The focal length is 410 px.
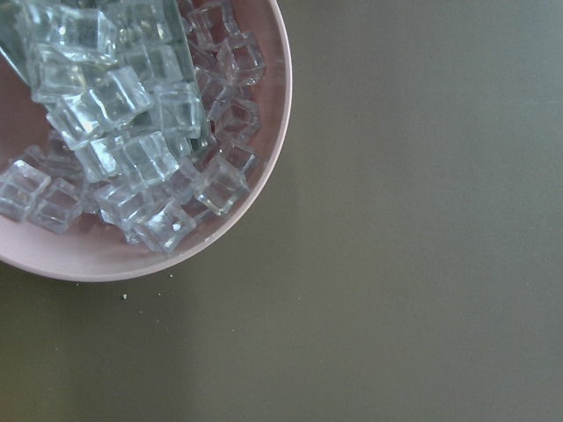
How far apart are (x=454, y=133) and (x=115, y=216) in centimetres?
24.1

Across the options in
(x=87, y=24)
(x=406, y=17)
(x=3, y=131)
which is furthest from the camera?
(x=406, y=17)

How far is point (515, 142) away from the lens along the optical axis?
304 mm

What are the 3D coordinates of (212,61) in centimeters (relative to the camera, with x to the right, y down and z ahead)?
(-4.3, -9.1, 25.0)

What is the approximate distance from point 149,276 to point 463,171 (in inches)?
9.68

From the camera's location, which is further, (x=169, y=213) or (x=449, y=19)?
(x=449, y=19)

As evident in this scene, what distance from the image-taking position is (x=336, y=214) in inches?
11.93

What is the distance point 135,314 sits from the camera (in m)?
0.30

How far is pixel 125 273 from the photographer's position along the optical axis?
0.20 metres

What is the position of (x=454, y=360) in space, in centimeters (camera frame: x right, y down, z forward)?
(13.2, 11.6, 31.2)

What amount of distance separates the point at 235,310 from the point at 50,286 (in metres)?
0.14

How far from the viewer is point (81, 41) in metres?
0.20

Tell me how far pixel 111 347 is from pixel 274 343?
12.1cm

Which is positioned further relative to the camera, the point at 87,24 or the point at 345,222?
the point at 345,222

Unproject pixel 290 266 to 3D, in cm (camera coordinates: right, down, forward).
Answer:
(0.6, 4.3, 30.4)

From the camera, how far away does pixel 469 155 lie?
0.30 meters

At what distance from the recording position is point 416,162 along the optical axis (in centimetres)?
30.3

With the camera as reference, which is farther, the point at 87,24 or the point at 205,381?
the point at 205,381

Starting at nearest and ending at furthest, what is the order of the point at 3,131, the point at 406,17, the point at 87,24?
the point at 87,24
the point at 3,131
the point at 406,17

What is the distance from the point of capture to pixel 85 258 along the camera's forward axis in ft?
0.74

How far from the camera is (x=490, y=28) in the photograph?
29.9 cm

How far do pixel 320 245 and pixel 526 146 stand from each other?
0.563 feet

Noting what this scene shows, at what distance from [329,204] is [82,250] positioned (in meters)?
0.17
